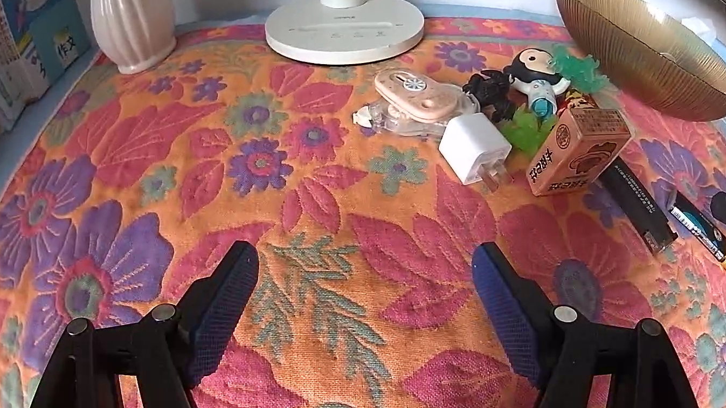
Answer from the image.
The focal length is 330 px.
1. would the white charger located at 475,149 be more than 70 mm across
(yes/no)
No
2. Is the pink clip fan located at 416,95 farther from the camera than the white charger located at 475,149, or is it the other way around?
The pink clip fan
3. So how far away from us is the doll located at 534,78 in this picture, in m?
0.218 m
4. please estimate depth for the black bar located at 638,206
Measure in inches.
5.8 in
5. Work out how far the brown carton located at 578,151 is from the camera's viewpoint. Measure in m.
0.134 m
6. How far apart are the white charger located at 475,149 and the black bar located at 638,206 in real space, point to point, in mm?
116 mm
